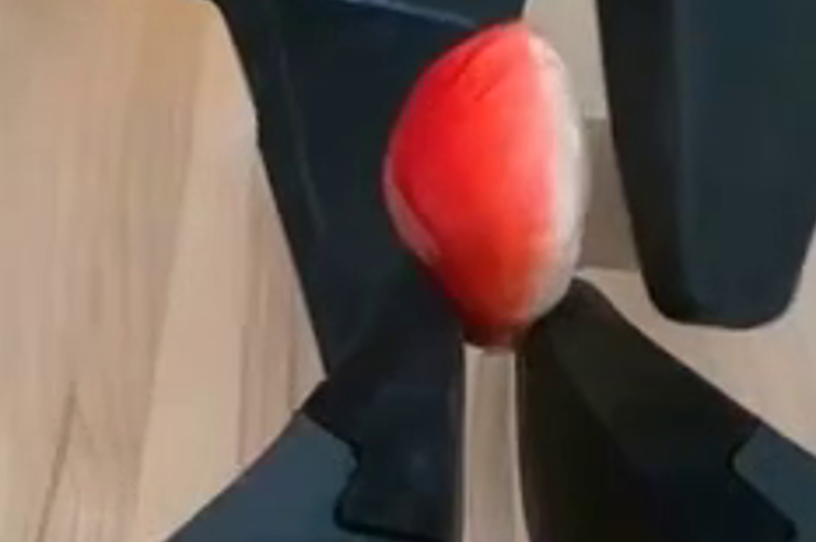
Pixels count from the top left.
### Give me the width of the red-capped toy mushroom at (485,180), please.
1.7 centimeters.

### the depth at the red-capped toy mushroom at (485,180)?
9.1 centimeters.

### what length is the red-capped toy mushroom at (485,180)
2.7 centimeters.

